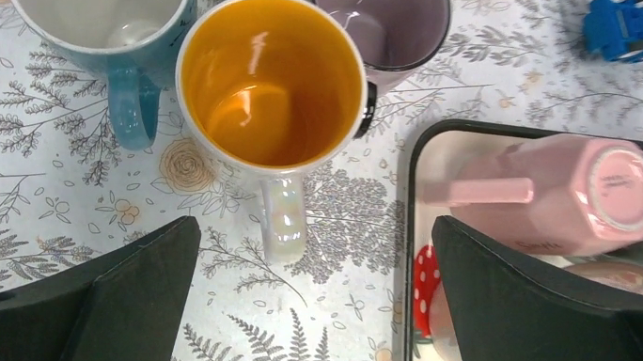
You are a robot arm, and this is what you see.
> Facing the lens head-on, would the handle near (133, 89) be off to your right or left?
right
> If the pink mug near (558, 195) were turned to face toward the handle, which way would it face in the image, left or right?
left
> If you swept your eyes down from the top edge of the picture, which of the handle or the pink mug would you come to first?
the handle
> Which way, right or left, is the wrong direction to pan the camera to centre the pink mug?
left
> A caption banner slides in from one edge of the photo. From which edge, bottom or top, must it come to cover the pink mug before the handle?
bottom
